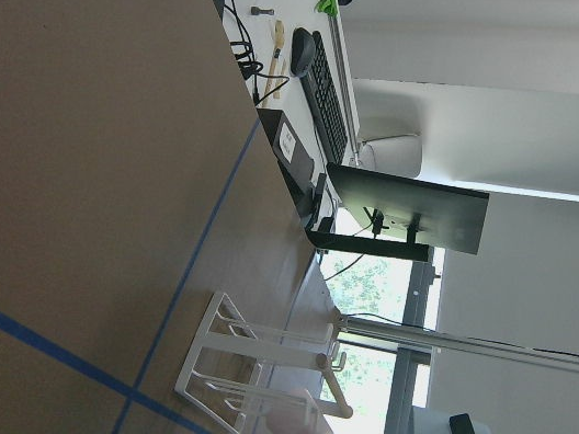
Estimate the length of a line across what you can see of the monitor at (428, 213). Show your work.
Actual size ≈ 31.4 cm
Edges: (340, 197), (483, 224)
Size in pixels = √((483 - 340)² + (224 - 197)²) = 146 px
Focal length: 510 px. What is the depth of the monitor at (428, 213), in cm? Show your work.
Distance = focal length · actual size / size in pixels = 510 · 31.4 / 146 = 109.7 cm
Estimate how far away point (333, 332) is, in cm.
130.8
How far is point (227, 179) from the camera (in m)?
0.684
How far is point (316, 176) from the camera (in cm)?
137.0
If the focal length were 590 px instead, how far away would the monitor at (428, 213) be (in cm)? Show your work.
Distance = focal length · actual size / size in pixels = 590 · 31.4 / 146 = 126.9 cm
